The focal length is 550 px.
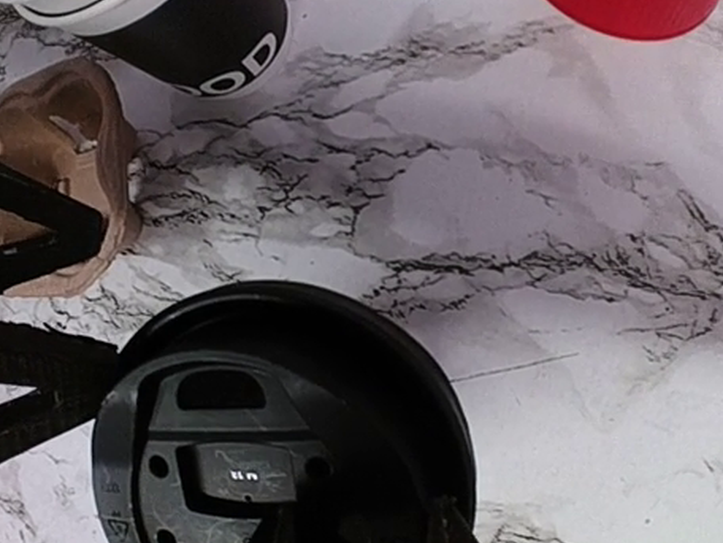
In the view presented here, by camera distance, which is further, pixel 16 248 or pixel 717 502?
pixel 717 502

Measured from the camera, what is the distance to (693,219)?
19.7cm

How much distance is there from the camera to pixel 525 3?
217 millimetres

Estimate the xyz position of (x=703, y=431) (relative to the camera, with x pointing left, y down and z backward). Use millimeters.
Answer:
(-141, 67, -189)

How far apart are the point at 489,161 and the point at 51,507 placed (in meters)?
0.281

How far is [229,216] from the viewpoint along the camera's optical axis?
23.6 cm

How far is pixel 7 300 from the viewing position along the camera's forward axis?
26.0cm

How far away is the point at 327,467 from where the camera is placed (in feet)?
0.309

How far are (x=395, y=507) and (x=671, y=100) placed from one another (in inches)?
8.03

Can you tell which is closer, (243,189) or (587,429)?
(587,429)

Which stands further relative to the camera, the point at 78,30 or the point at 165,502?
the point at 78,30

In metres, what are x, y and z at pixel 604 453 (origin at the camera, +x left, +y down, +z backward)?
(-0.098, 0.073, -0.197)

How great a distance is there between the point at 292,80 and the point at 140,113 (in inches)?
3.20

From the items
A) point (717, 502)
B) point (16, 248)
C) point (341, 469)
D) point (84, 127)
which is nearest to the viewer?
point (341, 469)

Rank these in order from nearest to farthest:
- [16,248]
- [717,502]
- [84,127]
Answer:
[16,248], [717,502], [84,127]

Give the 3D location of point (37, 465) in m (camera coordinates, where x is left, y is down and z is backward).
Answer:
(0.175, 0.107, -0.248)

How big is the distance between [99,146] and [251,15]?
82 millimetres

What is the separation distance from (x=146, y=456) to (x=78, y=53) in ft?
0.841

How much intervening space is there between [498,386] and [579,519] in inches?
2.66

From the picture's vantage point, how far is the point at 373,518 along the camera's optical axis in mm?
92

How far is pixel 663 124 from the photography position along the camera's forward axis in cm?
20.2

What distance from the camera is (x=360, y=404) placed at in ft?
0.301

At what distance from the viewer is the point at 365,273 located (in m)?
0.222
